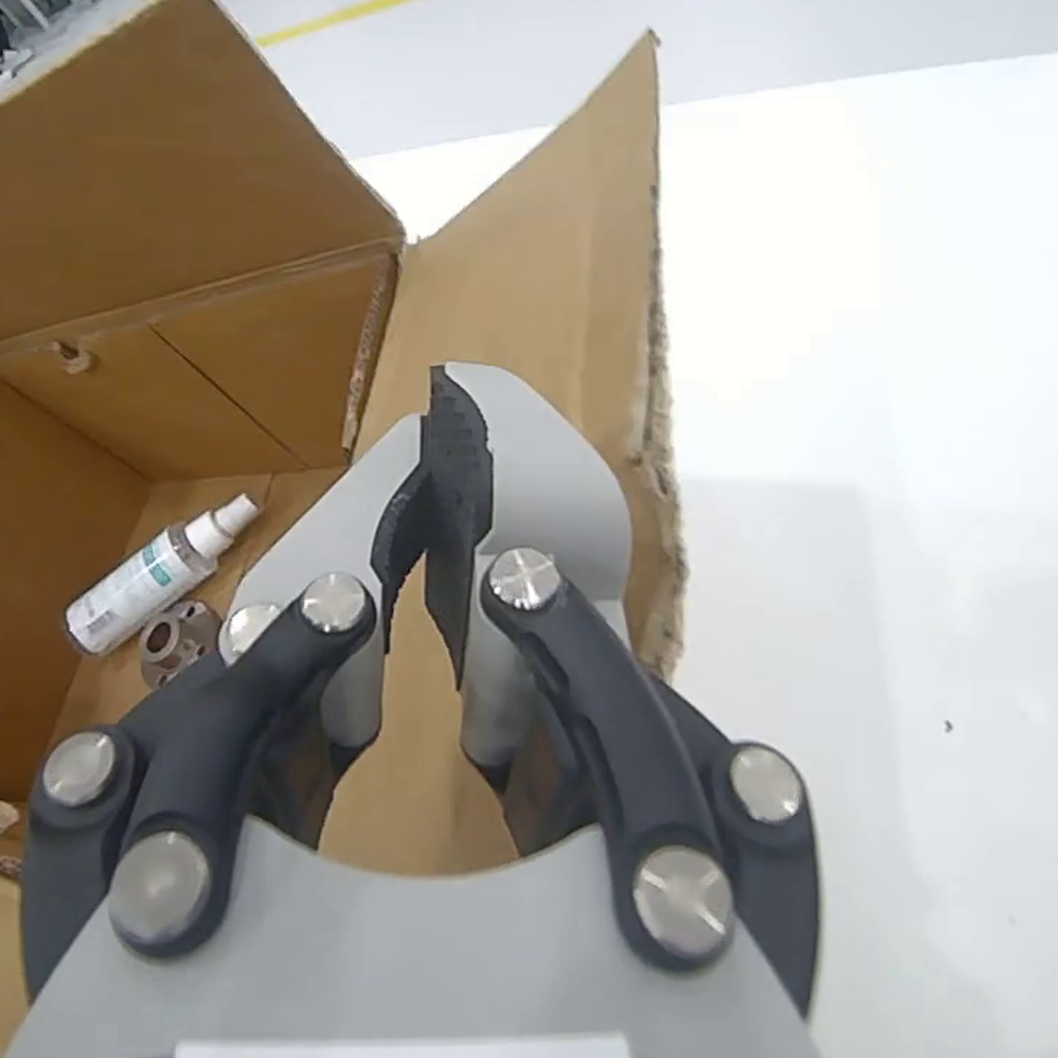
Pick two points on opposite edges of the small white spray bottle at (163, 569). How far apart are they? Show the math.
True size ≈ 13.9 cm
Edge pixels: (74, 640), (252, 501)
Size in the image = √((252 - 74)² + (640 - 501)²) = 226 px
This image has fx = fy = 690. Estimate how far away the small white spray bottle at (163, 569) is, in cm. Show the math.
Distance = focal length · true size / size in the image = 690 · 13.9 / 226 = 42.4 cm
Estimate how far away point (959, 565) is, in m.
0.268
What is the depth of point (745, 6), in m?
1.544
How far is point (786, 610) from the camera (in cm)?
29.1
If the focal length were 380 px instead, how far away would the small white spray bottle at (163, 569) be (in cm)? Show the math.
Distance = focal length · true size / size in the image = 380 · 13.9 / 226 = 23.4 cm
